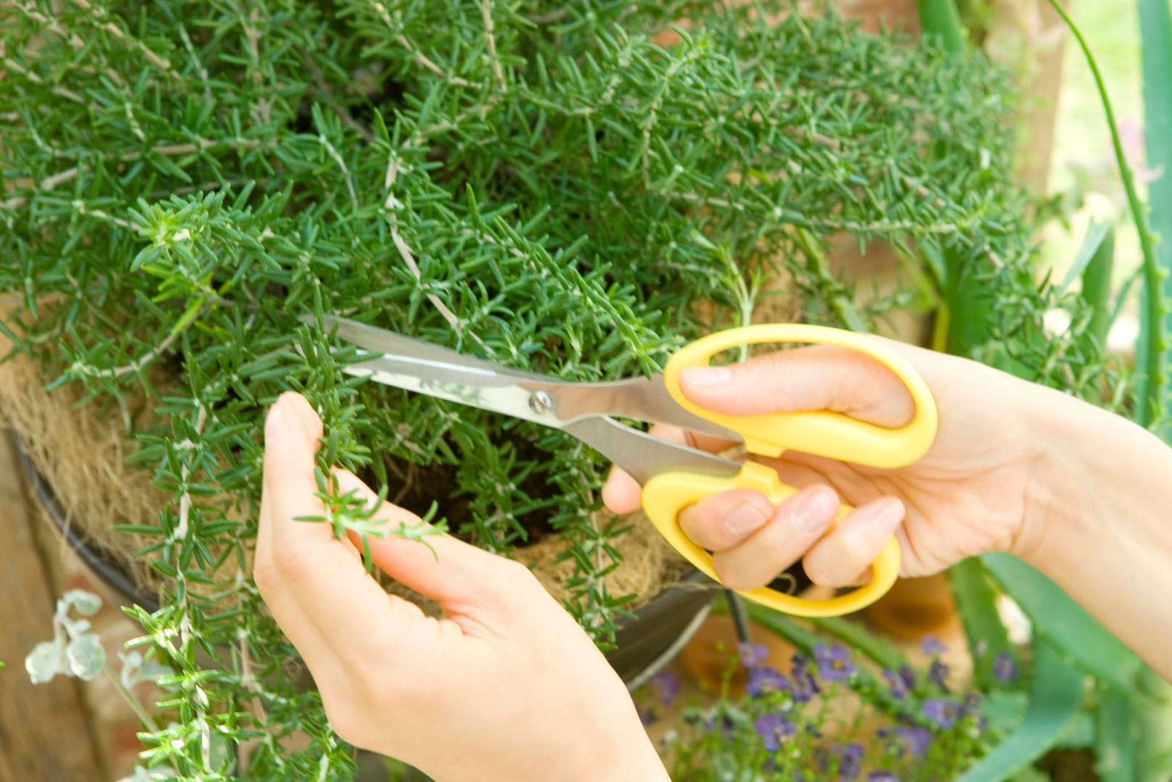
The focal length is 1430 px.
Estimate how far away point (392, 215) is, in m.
0.396
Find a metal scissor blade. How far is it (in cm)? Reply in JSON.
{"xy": [509, 383], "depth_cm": 39.5}
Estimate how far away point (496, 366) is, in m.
0.393
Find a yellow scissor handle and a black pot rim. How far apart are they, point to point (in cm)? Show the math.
Yellow scissor handle: at (797, 438), depth: about 41.2 cm
Black pot rim: at (147, 601), depth: about 44.1 cm
Difference in the image plane: about 20.3 cm
Depth difference = 44.1 - 41.2 = 2.9 cm
Straight-line distance = sqrt(difference in the image plane^2 + depth difference^2) = sqrt(20.3^2 + 2.9^2) = 20.5 cm
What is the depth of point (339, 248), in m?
0.396
